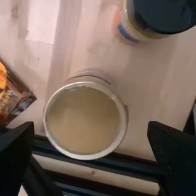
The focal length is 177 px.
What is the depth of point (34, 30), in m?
0.22
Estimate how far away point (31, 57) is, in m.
0.23
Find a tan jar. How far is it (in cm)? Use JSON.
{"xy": [85, 119], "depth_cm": 12.2}
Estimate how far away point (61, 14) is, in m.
0.21
